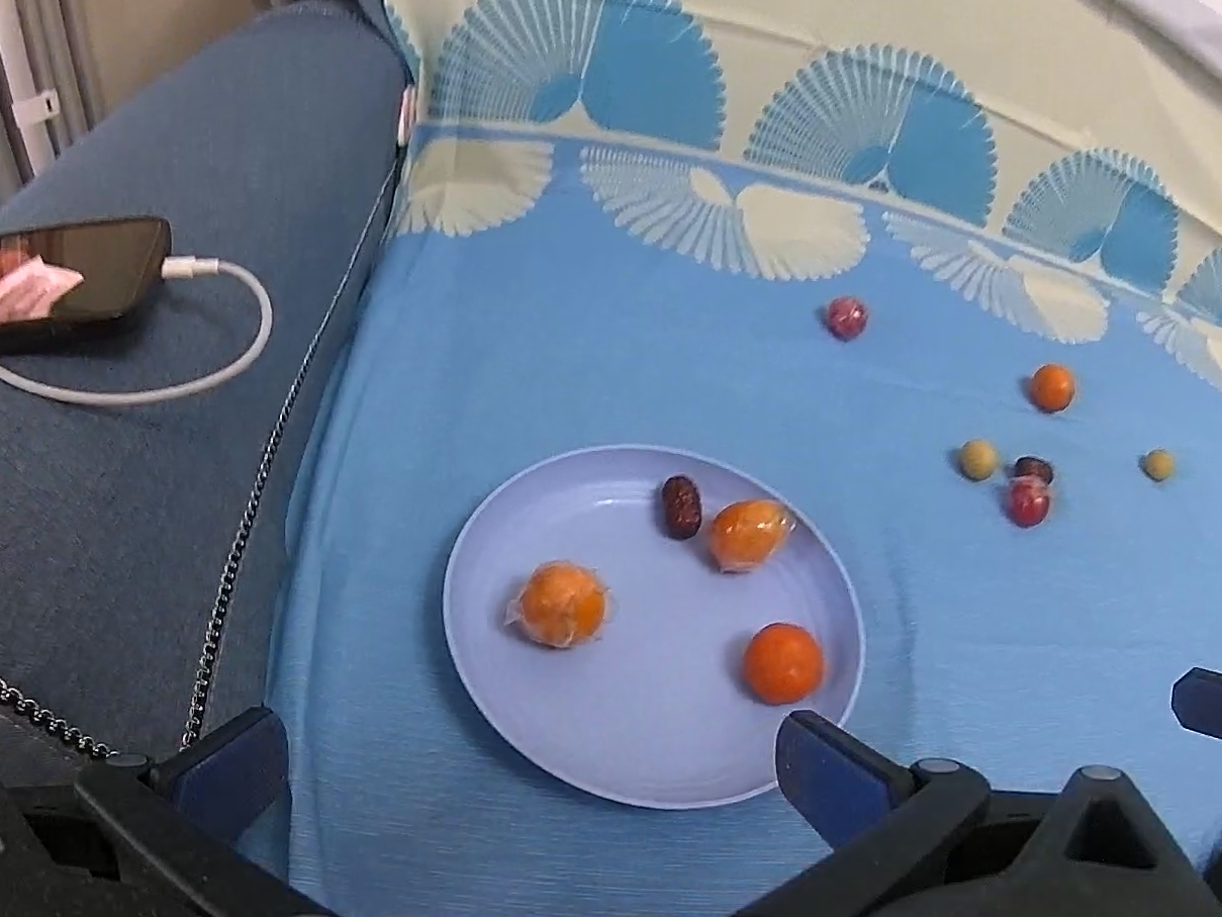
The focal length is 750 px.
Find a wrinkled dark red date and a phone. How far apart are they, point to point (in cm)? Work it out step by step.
Wrinkled dark red date: pixel (679, 499), depth ≈ 38.0 cm
Phone: pixel (33, 289), depth ≈ 22.6 cm
Gap across the image ≈ 27.2 cm
Depth gap = 38.0 − 22.6 = 15.4 cm
Total distance = √(gap across the image² + depth gap²) = √(27.2² + 15.4²) = 31.3 cm
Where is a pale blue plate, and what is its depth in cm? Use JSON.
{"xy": [646, 714], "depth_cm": 32.0}
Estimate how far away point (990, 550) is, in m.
0.398
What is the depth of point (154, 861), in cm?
6.8
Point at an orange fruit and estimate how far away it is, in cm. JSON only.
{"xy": [786, 663], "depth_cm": 31.5}
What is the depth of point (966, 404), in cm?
48.0
